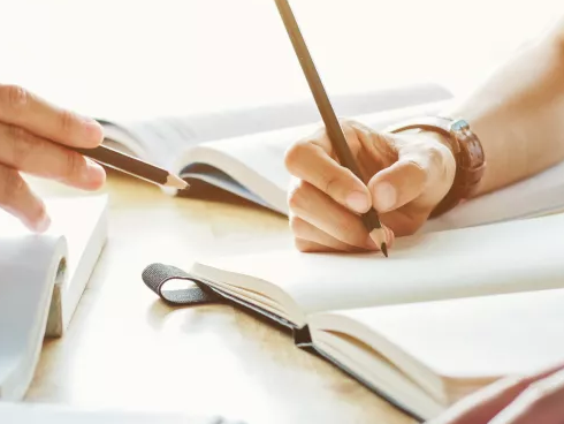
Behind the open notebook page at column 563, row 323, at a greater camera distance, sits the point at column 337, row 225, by 5.5 inches.
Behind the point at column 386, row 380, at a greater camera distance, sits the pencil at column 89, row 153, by 5.9 inches.
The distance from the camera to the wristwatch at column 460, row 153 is 36.4 inches.
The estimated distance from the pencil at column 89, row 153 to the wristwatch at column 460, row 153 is 8.4 inches.
